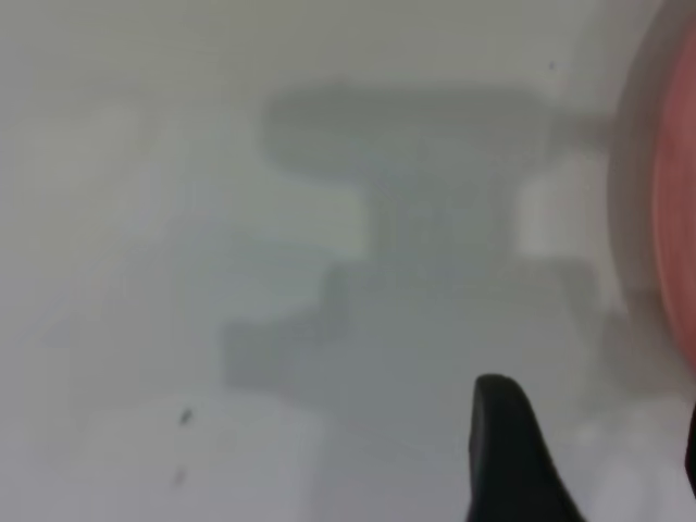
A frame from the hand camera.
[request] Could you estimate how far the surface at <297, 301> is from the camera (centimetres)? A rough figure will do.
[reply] About 23 centimetres.
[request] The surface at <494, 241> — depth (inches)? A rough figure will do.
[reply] About 9 inches.
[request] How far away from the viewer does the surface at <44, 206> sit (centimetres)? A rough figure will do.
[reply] About 23 centimetres.
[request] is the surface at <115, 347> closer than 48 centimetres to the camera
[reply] Yes.
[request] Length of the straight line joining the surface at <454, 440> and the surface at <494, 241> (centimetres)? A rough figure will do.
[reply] About 7 centimetres.
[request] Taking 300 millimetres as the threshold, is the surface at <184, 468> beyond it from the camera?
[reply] No.
